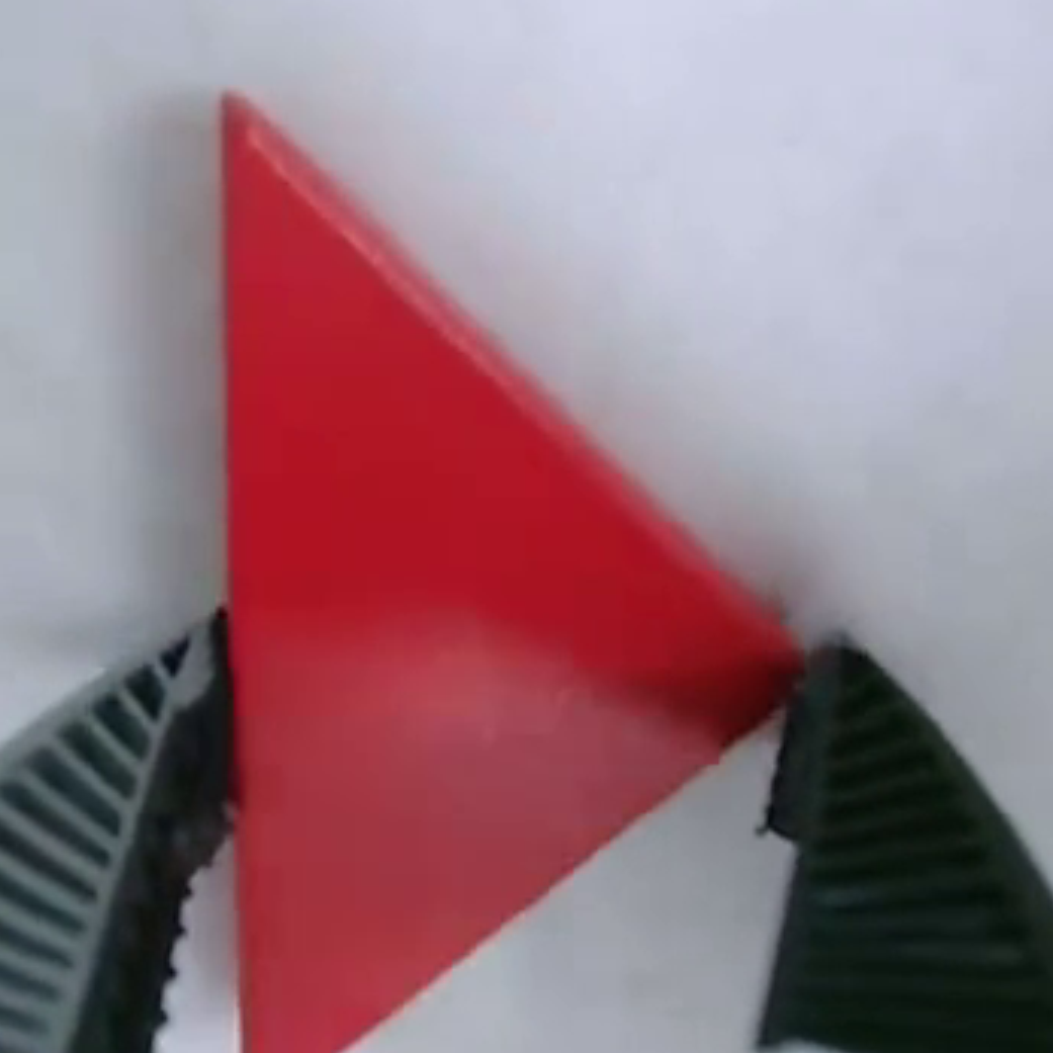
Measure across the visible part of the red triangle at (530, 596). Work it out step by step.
Real size ≈ 4.2 cm
Opposite edges: (232, 605), (738, 590)
Size in pixels = √((738 − 232)² + (605 − 590)²) = 506 px
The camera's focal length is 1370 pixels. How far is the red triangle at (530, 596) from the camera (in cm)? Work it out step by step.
Distance = focal length × real size ÷ size in pixels = 1370 × 4.2 ÷ 506 = 11.4 cm
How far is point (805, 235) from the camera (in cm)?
10.6
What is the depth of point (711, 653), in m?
0.116
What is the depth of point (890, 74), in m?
0.100
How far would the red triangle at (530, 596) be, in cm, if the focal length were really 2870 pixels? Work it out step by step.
Distance = focal length × real size ÷ size in pixels = 2870 × 4.2 ÷ 506 = 23.8 cm
